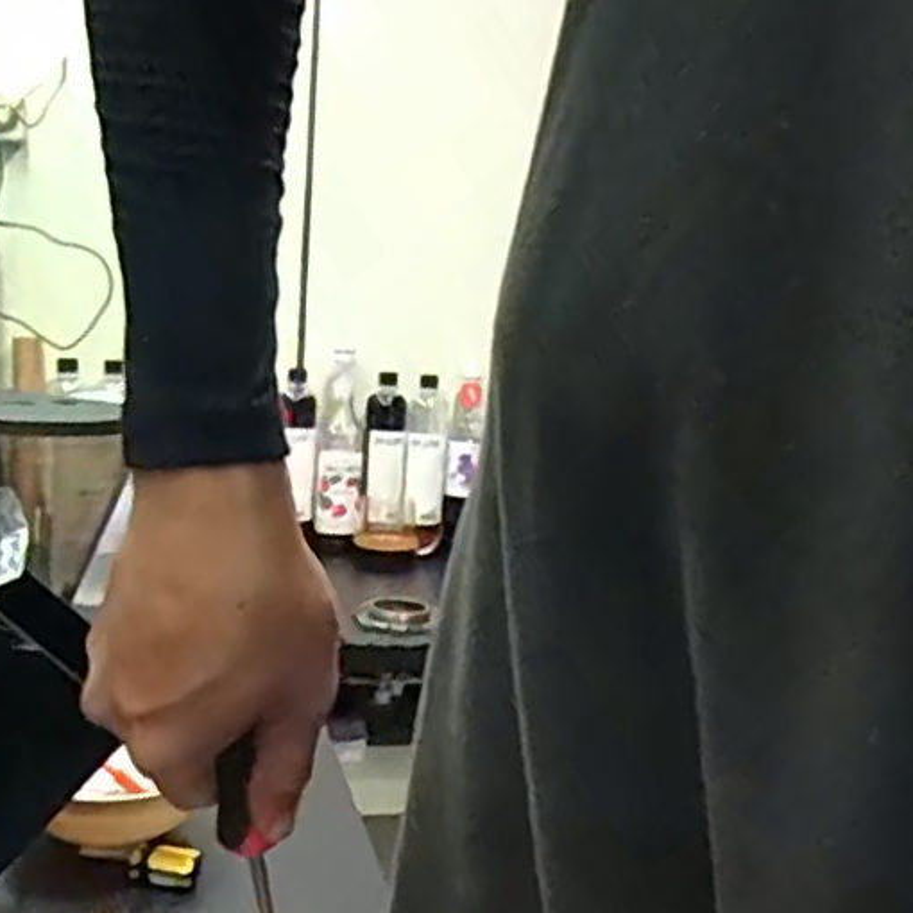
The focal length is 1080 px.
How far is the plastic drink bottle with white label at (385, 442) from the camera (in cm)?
171.9
